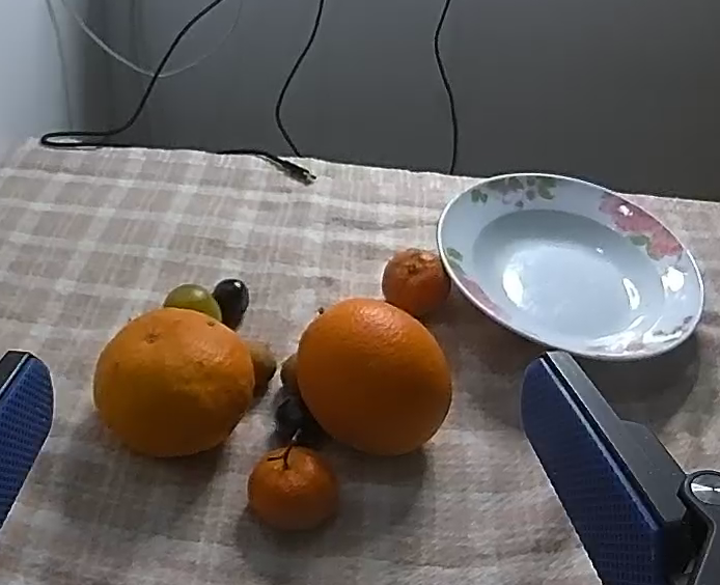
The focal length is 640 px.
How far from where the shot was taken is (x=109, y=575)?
0.776 ft

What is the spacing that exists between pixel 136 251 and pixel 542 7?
21.10 inches

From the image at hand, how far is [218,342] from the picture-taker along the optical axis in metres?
0.281

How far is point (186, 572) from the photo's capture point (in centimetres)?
24.5

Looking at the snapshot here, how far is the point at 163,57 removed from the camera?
693 millimetres

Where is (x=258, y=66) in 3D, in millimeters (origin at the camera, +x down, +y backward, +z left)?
(-262, -704, 116)

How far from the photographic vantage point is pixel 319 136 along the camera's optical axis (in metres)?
0.770

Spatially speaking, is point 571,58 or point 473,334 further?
point 571,58

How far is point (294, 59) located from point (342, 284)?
40.5 cm

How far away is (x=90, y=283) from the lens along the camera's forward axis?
367 mm

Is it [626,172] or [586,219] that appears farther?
[626,172]

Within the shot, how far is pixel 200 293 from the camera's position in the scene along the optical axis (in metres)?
0.342

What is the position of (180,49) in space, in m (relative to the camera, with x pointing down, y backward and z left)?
(-0.282, -0.685, 0.209)

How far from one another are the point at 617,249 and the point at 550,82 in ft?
1.232

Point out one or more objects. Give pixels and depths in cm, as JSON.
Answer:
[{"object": "floral plate", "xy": [672, 265], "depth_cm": 39.8}, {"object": "small mandarin", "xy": [292, 486], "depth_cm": 25.7}]

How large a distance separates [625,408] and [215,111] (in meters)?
0.595

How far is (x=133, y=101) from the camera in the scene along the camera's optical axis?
0.730 m

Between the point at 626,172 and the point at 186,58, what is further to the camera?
the point at 626,172
